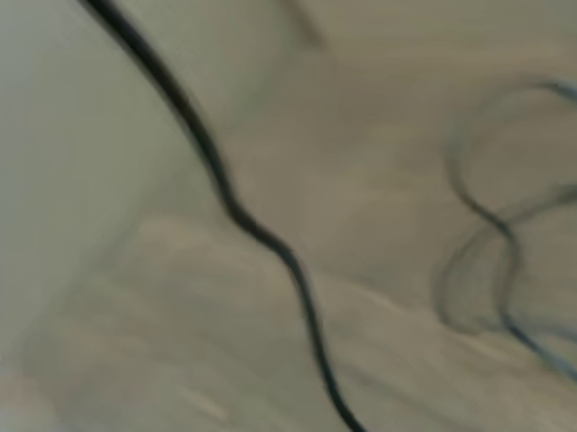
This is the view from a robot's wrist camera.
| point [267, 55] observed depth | 112.0 cm. |
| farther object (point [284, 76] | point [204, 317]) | Point [284, 76]. |
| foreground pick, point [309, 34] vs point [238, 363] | Point [238, 363]. |
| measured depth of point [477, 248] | 59.4 cm. |
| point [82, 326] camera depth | 89.6 cm. |
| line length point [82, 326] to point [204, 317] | 22.6 cm. |
